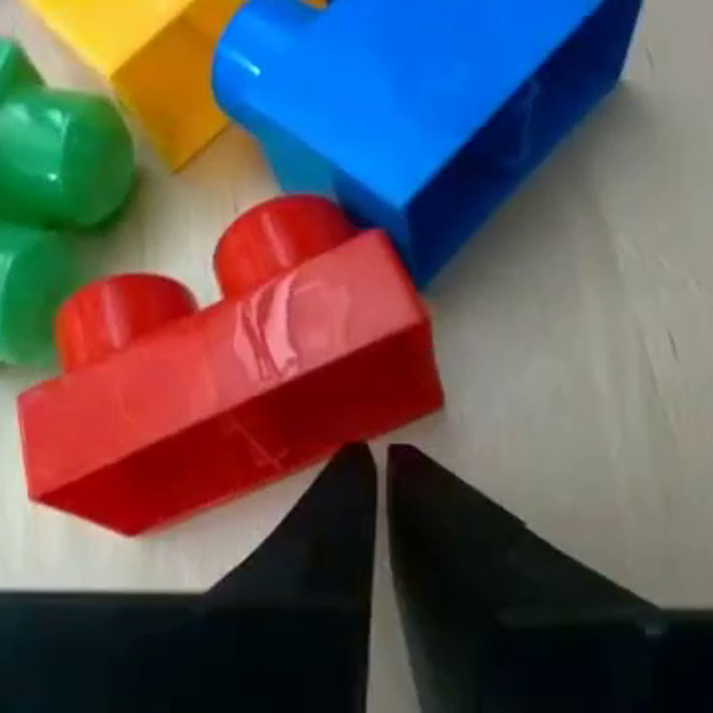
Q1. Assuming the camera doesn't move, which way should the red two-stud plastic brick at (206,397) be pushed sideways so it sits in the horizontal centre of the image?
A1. right

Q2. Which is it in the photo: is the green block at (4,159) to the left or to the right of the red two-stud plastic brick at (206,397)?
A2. left

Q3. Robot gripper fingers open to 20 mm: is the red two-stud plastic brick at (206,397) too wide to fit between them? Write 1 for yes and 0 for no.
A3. 1

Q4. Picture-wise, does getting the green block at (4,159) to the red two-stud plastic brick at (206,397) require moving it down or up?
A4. down

